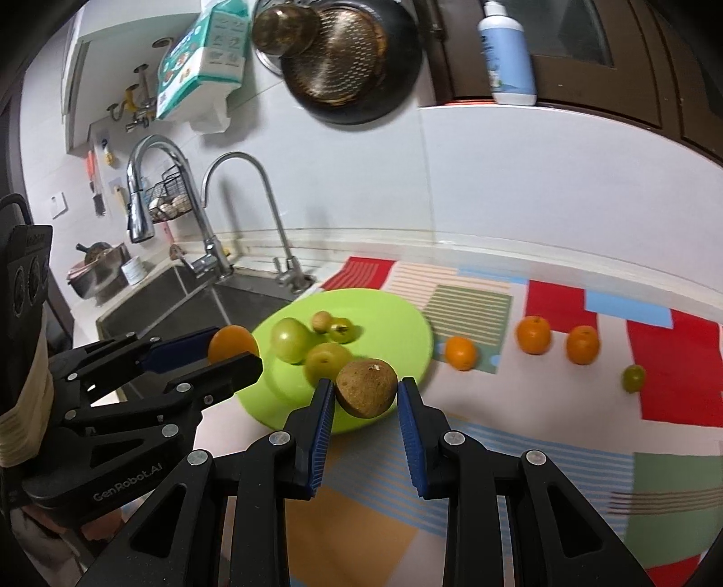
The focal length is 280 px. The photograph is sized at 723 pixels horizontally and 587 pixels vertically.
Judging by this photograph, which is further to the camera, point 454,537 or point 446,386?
point 446,386

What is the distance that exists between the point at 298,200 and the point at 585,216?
485mm

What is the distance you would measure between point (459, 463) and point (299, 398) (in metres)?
0.221

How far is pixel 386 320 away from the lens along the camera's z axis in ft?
1.078

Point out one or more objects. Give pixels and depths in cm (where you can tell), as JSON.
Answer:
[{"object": "brown fruit", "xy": [367, 387], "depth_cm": 11.7}, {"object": "surface mat", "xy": [564, 297], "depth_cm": 29.6}, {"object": "small green fruit", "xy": [634, 377]}]

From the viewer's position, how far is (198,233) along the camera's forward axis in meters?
0.796

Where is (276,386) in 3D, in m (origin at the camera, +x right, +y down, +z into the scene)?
(-0.094, 0.080, 0.276)

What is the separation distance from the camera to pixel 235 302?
0.512 meters

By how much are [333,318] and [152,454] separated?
0.900 feet

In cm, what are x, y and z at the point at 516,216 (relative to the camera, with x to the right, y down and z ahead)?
(20.2, -12.7, 31.9)

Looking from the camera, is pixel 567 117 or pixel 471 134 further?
pixel 471 134

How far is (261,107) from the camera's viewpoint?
0.393 meters

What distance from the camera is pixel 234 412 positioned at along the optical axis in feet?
0.840

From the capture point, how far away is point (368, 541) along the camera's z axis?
14.6 cm

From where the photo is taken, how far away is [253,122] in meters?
0.423

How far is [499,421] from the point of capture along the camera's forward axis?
206mm

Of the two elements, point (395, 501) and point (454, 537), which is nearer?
point (454, 537)

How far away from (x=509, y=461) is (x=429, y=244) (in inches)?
14.87
